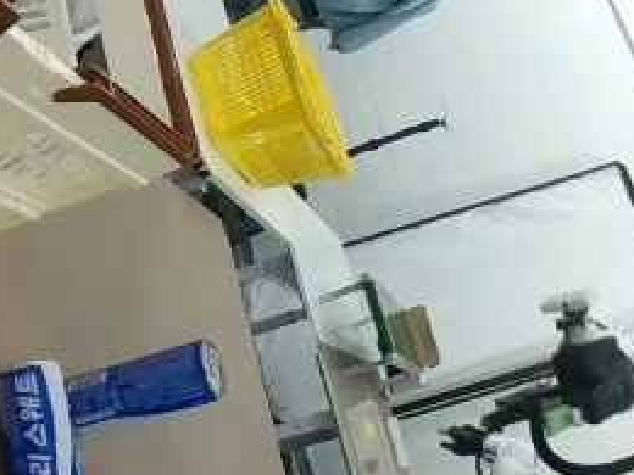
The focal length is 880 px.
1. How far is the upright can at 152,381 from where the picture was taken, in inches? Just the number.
26.0
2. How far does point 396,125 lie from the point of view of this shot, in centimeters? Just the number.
459.4
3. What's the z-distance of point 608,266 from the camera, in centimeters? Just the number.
419.0
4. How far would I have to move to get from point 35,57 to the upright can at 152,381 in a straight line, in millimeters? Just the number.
336
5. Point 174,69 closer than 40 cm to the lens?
No.
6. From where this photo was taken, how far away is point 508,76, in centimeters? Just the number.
445.9
